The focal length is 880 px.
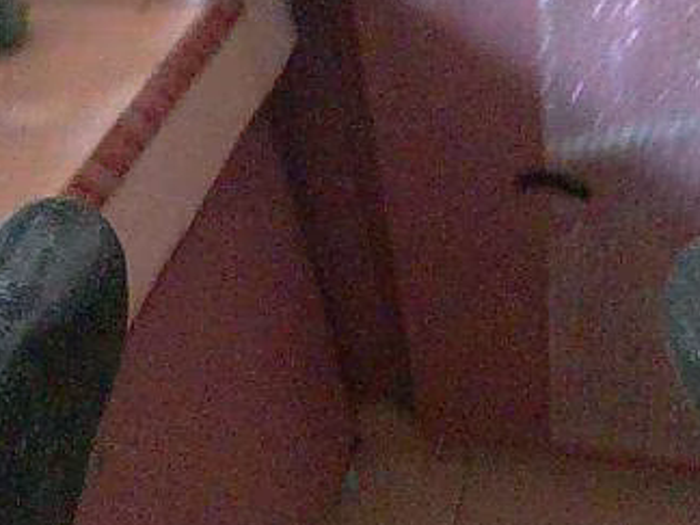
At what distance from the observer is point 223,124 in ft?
1.658

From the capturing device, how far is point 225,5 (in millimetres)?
507

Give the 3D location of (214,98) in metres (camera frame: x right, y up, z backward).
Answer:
(-0.078, 0.094, -0.492)

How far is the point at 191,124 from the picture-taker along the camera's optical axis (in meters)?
0.472

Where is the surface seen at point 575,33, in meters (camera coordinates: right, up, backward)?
(0.132, 0.134, -0.503)

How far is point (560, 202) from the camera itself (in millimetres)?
636

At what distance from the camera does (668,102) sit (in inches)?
20.66

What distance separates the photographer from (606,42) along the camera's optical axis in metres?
0.502

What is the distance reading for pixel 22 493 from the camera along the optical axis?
0.233 ft

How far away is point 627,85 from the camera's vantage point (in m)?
0.523

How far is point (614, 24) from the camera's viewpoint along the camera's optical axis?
0.491 m
